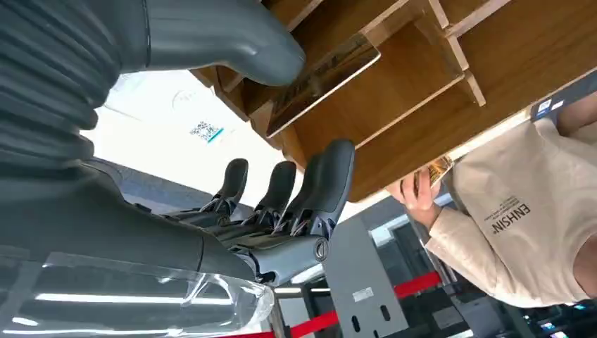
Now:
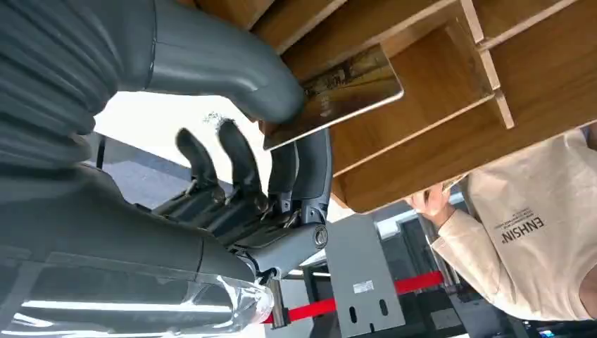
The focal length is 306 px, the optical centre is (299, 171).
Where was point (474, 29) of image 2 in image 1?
[439, 16]
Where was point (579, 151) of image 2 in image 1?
[552, 137]
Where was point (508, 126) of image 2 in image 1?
[480, 104]
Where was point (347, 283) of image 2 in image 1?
[347, 293]
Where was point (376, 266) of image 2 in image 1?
[374, 272]
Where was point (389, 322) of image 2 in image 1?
[393, 327]
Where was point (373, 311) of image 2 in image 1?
[375, 318]
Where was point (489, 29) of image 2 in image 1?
[452, 16]
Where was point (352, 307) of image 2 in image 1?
[354, 316]
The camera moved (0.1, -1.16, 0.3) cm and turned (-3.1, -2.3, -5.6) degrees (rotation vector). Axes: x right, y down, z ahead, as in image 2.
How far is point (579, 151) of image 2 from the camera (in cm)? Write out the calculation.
Same point in image 1: (552, 137)
Lens distortion: small
With the camera's turn undone = (552, 137) rotated by (3.1, 2.3, 5.6) degrees = (578, 145)
Disparity in y = 145 − 151 = -6 px, too small to triangulate
Estimated depth ≈ 68.2 cm
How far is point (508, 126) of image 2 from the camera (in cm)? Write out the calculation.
Same point in image 1: (480, 104)
Lens distortion: small
With the camera's turn undone = (480, 104) rotated by (3.1, 2.3, 5.6) degrees = (506, 104)
Disparity in y = 104 − 126 = -22 px
Pixels from centre = 104 − 171 = -67 px
Depth = (focal length × move down − pixels from centre × move ahead) ÷ disparity = (306 × (-1.16) − (-67) × 0.3) ÷ (-22) = (-354.96 − (-20.1)) ÷ (-22) = -334.86 ÷ (-22) = 15.2 cm
